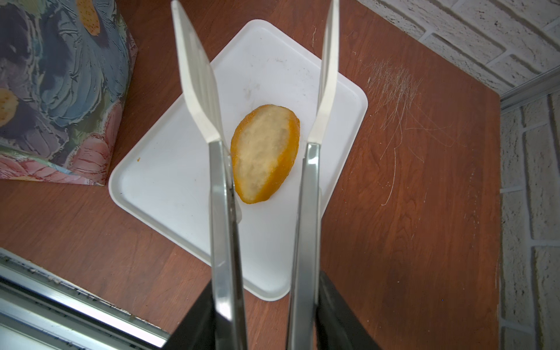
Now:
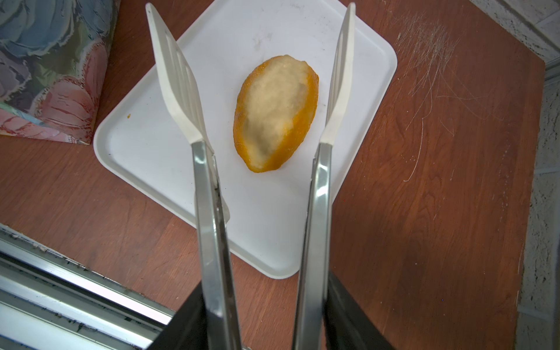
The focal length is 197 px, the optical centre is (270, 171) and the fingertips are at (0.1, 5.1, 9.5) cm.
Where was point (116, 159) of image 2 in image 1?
[126, 197]
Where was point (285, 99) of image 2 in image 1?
[270, 143]
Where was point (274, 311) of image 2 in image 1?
[268, 333]
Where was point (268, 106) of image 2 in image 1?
[256, 148]
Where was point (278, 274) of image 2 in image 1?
[270, 296]
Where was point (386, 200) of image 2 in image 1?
[366, 223]
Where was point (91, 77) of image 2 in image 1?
[109, 130]
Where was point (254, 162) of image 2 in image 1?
[247, 195]
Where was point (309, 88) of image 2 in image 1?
[290, 132]
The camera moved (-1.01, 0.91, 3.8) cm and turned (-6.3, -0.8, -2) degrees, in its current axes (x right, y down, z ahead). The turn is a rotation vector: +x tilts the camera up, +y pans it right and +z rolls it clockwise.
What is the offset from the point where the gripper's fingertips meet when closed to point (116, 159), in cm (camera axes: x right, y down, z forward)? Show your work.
Same point in image 1: (126, 197)
Lens distortion: small
Without the rotation = (126, 197) rotated by (6.3, 0.8, 2) degrees = (131, 170)
Disparity in x = 131 − 116 = 15 px
Pixels from centre = 131 − 270 = -139 px
Depth = (focal length × move right − pixels from centre × move ahead) / disparity = (197 × (-1.01) − (-139) × 3.8) / 15 = (-198.97 − (-528.2)) / 15 = 329.23 / 15 = 21.9 cm
Right of the camera = (x − centre x) × depth / focal length = (116 − 270) × 21.9 / 197 = -17.1 cm
Down from the camera = (y − centre y) × depth / focal length = (159 − 171) × 21.9 / 197 = -1.3 cm
From the fingertips = (right, down, depth) − fingertips = (-17.1, -1.3, 21.9) − (0.1, 5.1, 9.5) = (-17.2, -6.4, 12.4) cm
Would the fingertips close on that exact spot? no
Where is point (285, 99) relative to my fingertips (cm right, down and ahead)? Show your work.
Same point in image 1: (270, 143)
Lens distortion: small, but non-square pixels can throw off triangulation
Depth by eye ≈ 21.0 cm
Right of the camera ≈ 1.6 cm
Down from the camera ≈ -7.1 cm
From the fingertips = (right, down, depth) − fingertips = (1.6, -7.1, 21.0) − (0.1, 5.1, 9.5) = (1.5, -12.2, 11.5) cm
Would the fingertips close on that exact spot? no
